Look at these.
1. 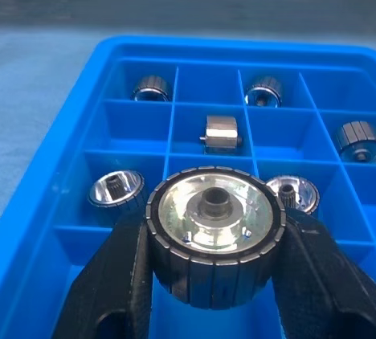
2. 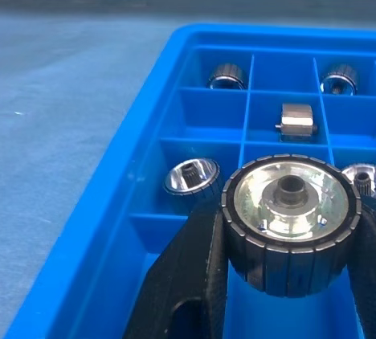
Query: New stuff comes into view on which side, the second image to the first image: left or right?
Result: Right.
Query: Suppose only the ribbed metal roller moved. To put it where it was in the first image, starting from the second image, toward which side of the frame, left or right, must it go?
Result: Left.
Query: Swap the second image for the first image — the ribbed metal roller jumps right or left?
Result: Left.
